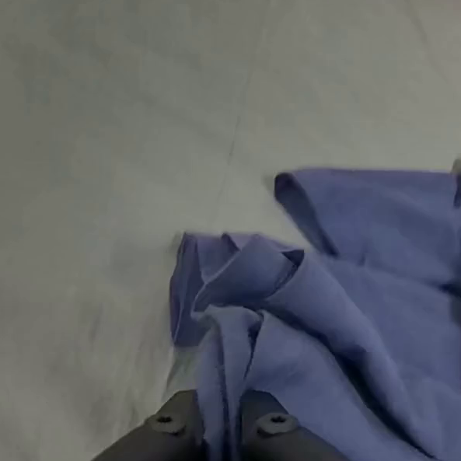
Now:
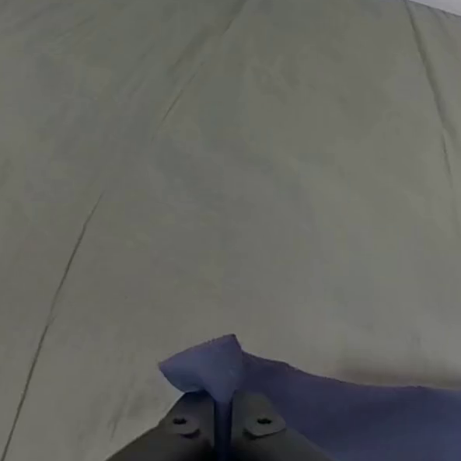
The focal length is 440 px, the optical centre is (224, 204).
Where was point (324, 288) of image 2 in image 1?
[136, 36]
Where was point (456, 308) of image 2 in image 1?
[244, 54]
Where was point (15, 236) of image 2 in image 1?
out of view
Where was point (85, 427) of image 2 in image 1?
out of view
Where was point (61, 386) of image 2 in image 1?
out of view
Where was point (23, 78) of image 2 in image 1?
out of view
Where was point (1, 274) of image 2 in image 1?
out of view
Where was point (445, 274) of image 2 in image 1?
[241, 38]
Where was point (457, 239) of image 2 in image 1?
[261, 25]
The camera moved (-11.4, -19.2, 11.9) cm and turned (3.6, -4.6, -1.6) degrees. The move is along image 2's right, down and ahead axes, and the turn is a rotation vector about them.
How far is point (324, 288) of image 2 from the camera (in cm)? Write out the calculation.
Same point in image 1: (136, 36)
Lens distortion: too large to triangulate
Estimated depth ≈ 28.6 cm
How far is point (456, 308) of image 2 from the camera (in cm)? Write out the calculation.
Same point in image 1: (244, 54)
Lens distortion: too large to triangulate
Estimated depth ≈ 28.8 cm
